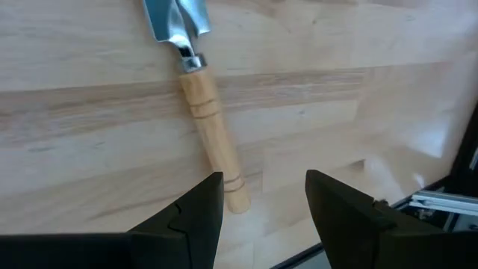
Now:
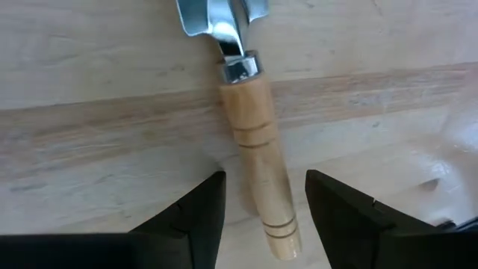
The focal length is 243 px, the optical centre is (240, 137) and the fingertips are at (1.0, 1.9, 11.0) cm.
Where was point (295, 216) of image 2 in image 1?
[240, 172]
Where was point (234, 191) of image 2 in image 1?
[196, 161]
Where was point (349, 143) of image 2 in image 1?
[283, 125]
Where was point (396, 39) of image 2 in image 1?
[303, 49]
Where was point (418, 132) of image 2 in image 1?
[337, 119]
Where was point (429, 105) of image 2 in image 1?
[341, 98]
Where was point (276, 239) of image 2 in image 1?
[228, 193]
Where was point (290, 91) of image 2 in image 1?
[231, 84]
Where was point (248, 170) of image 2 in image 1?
[202, 136]
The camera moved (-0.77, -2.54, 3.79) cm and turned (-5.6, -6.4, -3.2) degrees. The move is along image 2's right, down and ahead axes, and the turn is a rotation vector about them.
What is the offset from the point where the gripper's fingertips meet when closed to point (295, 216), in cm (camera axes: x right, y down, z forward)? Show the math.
In image 1: (240, 172)
Lens distortion: small
With the camera's turn undone = (240, 172) rotated by (5.6, 6.4, 3.2) degrees = (266, 149)
Disparity in y = 149 − 216 = -67 px
Pixels from centre = 149 − 137 = 12 px
Depth = (focal length × move down − pixels from centre × move ahead) / disparity = (243 × (-2.54) − 12 × 3.79) / (-67) = (-617.22 − 45.48) / (-67) = -662.7 / (-67) = 9.9 cm
Right of the camera = (x − centre x) × depth / focal length = (295 − 240) × 9.9 / 243 = 2.2 cm
Down from the camera = (y − centre y) × depth / focal length = (216 − 137) × 9.9 / 243 = 3.2 cm
Offset = (right, down, depth) − fingertips = (2.2, 3.2, 9.9) − (1.0, 1.9, 11.0) = (1.2, 1.3, -1.1) cm
Would the fingertips close on that exact spot? yes
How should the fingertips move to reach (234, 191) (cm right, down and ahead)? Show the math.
In image 1: (196, 161)
Lens distortion: small
With the camera's turn undone = (196, 161) rotated by (5.6, 6.4, 3.2) degrees = (223, 135)
Disparity in y = 135 − 191 = -56 px
Pixels from centre = 135 − 137 = -2 px
Depth = (focal length × move down − pixels from centre × move ahead) / disparity = (243 × (-2.54) − (-2) × 3.79) / (-56) = (-617.22 − (-7.58)) / (-56) = -609.64 / (-56) = 10.9 cm
Right of the camera = (x − centre x) × depth / focal length = (234 − 240) × 10.9 / 243 = -0.3 cm
Down from the camera = (y − centre y) × depth / focal length = (191 − 137) × 10.9 / 243 = 2.4 cm
Offset = (right, down, depth) − fingertips = (-0.3, 2.4, 10.9) − (1.0, 1.9, 11.0) = (-1.3, 0.5, -0.1) cm
Would the fingertips close on that exact spot? yes
